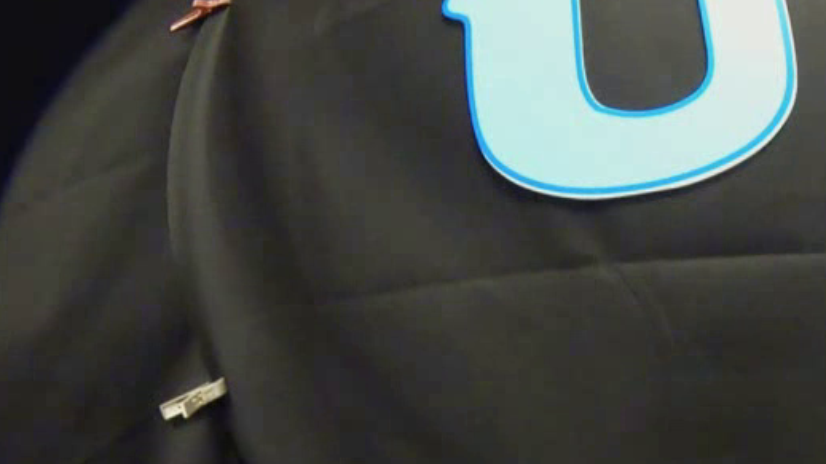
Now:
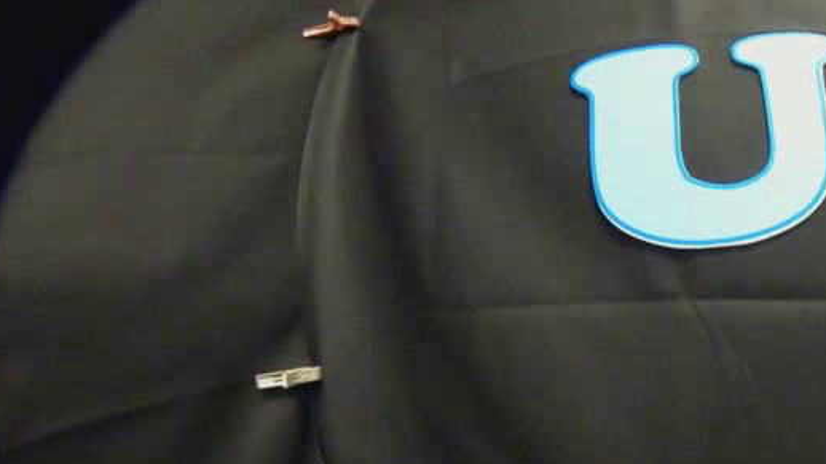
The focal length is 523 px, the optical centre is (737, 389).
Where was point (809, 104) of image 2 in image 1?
[760, 5]
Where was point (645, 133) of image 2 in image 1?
[537, 56]
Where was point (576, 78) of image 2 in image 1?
[449, 3]
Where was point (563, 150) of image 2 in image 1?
[440, 95]
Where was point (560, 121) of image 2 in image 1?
[435, 61]
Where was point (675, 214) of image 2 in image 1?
[581, 155]
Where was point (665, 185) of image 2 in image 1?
[567, 119]
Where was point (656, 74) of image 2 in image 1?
out of view
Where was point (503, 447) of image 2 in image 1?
[425, 451]
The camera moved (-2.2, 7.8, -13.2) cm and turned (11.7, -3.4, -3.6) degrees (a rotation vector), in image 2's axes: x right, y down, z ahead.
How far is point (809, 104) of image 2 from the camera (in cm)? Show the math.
In image 1: (760, 5)
Lens distortion: too large to triangulate
Estimated depth ≈ 51.9 cm
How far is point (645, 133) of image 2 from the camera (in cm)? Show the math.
In image 1: (537, 56)
Lens distortion: too large to triangulate
Estimated depth ≈ 54.4 cm
